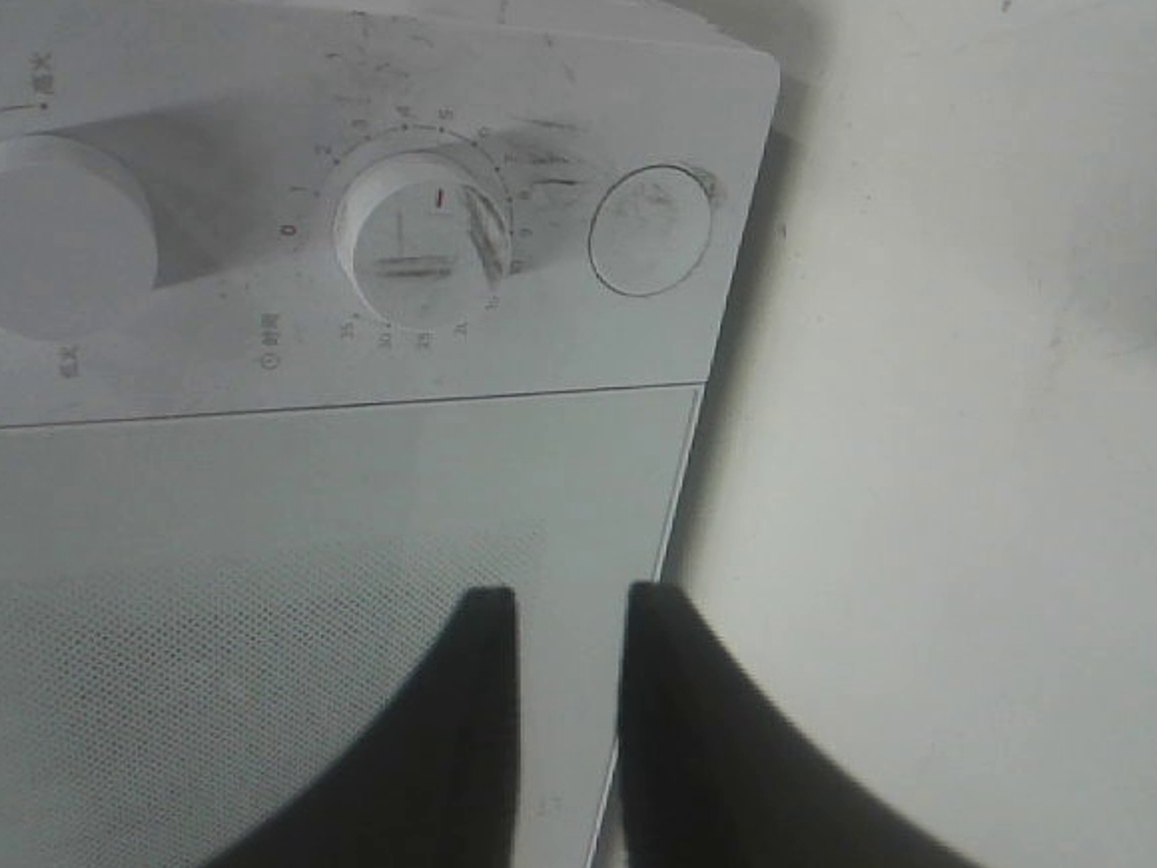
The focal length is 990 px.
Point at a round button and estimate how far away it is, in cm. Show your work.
Location: (651, 228)
Edges: (651, 168), (651, 294)
Size in the image = 294 - 168 = 126 px
Physical size: about 3.3 cm
Distance from the camera = focal length * physical size / size in the image = 990 * 3.3 / 126 = 25.9 cm
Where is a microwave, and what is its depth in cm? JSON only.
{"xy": [332, 268], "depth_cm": 22.6}
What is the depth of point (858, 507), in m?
0.256
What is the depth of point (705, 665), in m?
0.095
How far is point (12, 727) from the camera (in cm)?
25.4
